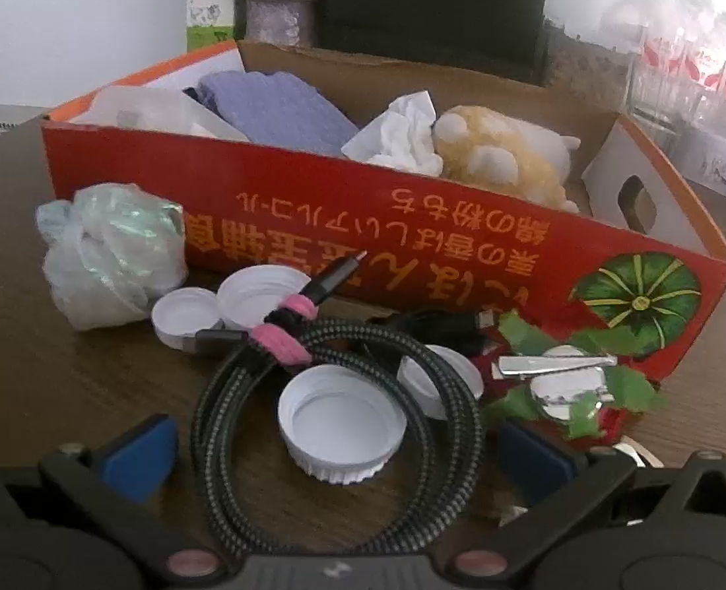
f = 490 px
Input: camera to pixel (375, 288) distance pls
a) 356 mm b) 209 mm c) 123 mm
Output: b
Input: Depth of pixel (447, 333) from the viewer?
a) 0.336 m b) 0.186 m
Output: b
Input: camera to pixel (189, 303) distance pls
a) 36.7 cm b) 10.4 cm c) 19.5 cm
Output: c
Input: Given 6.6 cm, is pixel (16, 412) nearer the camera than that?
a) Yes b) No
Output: b
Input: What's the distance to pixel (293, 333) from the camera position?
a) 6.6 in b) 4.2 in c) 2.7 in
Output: a
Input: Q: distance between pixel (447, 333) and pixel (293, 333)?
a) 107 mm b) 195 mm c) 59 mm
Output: c
